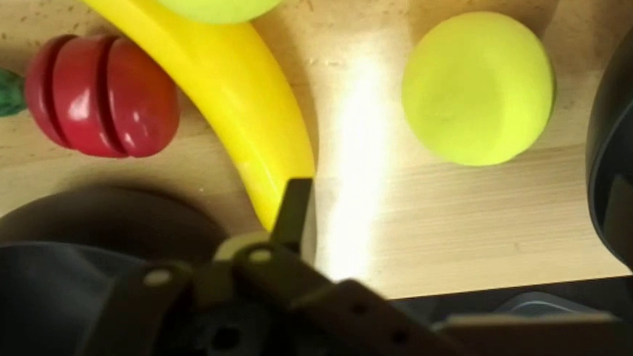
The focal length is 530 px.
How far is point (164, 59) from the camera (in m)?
0.20
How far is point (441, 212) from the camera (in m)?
0.30
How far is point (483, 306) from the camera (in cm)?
34.4
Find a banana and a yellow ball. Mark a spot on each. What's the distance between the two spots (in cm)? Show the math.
Banana: at (217, 60), depth ≈ 20.4 cm
Yellow ball: at (478, 78), depth ≈ 18.3 cm
Difference across the image ≈ 9.7 cm
Depth difference = 20.4 - 18.3 = 2.1 cm
Distance = √(difference across the image² + depth difference²) = √(9.7² + 2.1²) = 9.9 cm
